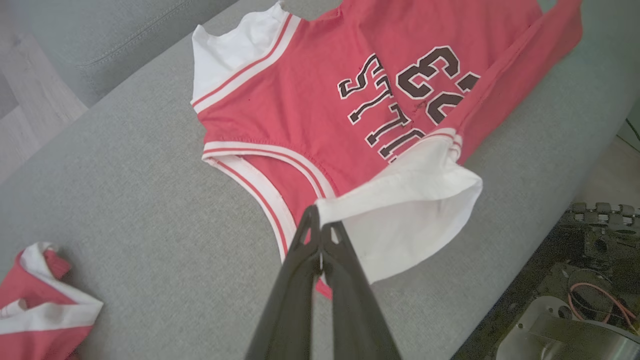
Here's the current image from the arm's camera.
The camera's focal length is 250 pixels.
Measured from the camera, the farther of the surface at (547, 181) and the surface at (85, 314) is the surface at (547, 181).
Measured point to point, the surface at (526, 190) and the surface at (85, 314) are 44.6 cm apart.
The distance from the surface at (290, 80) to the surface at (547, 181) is 30.3 cm.
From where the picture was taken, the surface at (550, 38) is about 23.4 cm away.
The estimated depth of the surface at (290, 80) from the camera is 26.9 cm.
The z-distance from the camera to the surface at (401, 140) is 24.8 cm.
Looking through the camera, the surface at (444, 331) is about 22.2 cm away.
